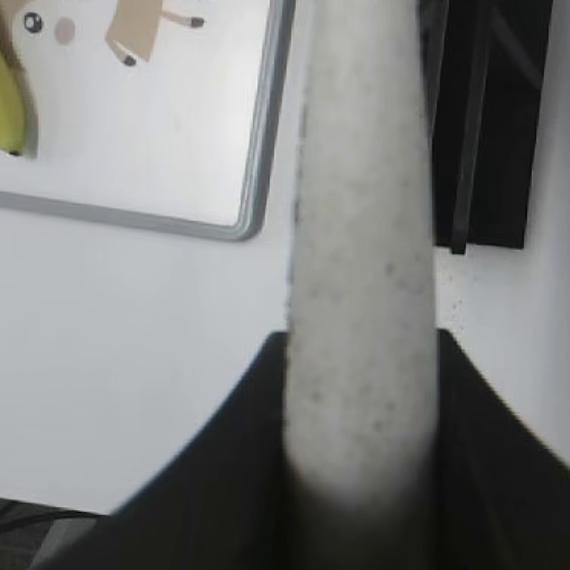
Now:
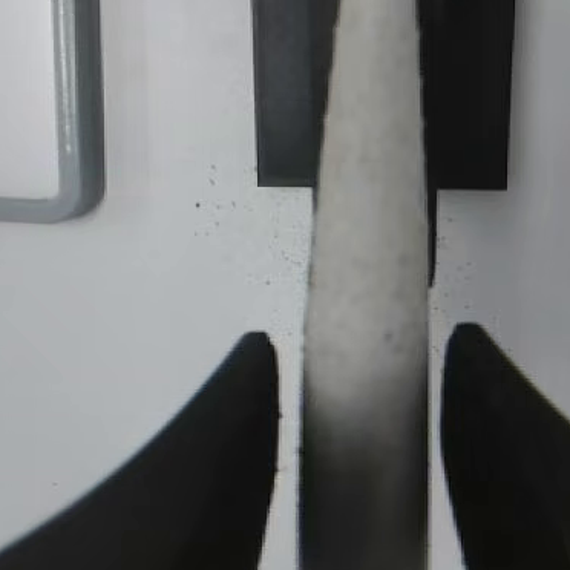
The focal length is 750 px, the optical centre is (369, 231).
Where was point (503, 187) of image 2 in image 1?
[520, 247]
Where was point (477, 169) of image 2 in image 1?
[504, 232]
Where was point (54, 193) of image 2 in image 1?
[234, 222]
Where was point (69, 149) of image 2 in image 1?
[247, 194]
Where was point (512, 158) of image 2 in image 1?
[528, 228]
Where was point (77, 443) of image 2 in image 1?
[217, 394]
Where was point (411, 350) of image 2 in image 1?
moved
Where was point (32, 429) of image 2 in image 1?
[189, 381]
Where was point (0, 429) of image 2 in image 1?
[168, 378]
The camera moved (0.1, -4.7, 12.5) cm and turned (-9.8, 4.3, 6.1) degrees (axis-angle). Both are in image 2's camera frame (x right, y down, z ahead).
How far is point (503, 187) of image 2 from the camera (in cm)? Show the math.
Match in image 1: (520, 247)
Lens distortion: small
Corrected for the turn = (520, 247) rotated by (9.8, -4.3, -6.1) degrees = (458, 105)
Parallax in y = 105 - 187 = -82 px
Pixels from centre = 105 - 231 = -126 px
Depth = (focal length × move down - pixels from centre × move ahead) / parallax = (750 × (-4.7) - (-126) × 12.5) / (-82) = (-3525 - (-1575)) / (-82) = -1950 / (-82) = 23.8 cm
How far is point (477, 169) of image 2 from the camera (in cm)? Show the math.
Match in image 1: (504, 232)
Lens distortion: small
Corrected for the turn = (504, 232) rotated by (9.8, -4.3, -6.1) degrees = (441, 92)
Parallax in y = 92 - 169 = -77 px
Pixels from centre = 92 - 231 = -139 px
Depth = (focal length × move down - pixels from centre × move ahead) / parallax = (750 × (-4.7) - (-139) × 12.5) / (-77) = (-3525 - (-1737.5)) / (-77) = -1787.5 / (-77) = 23.2 cm
